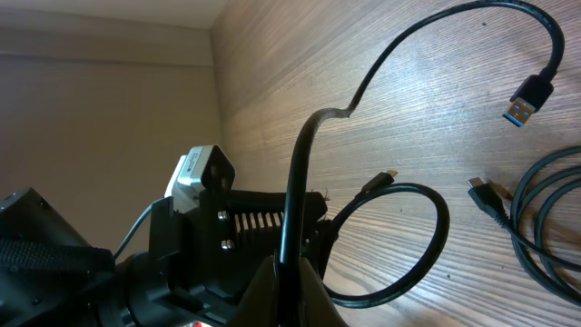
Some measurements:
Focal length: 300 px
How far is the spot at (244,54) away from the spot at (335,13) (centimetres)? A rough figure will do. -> ~33 cm.
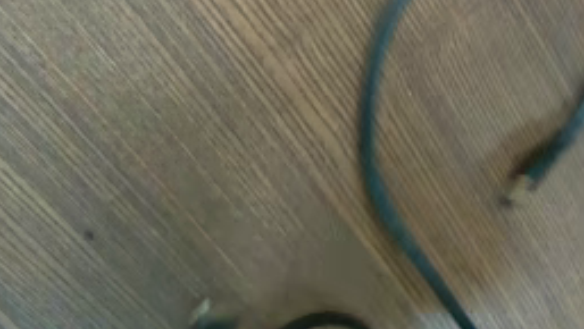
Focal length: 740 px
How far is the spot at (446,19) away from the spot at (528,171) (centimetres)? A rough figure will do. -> ~8 cm.
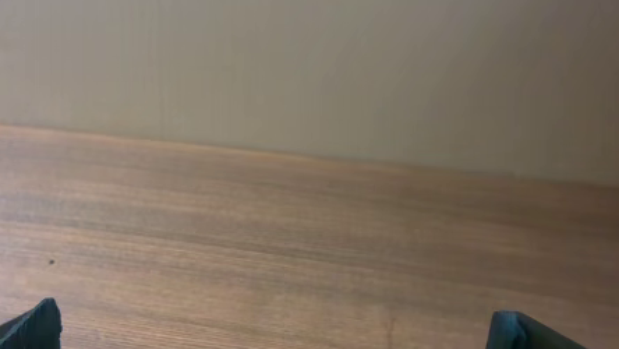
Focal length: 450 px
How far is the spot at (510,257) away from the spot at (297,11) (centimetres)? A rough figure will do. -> ~37 cm.
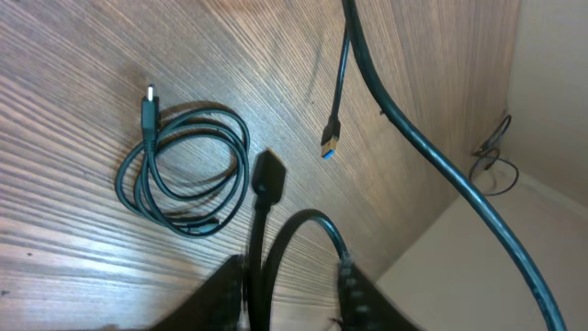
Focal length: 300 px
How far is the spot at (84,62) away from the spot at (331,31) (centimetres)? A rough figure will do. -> ~21 cm.
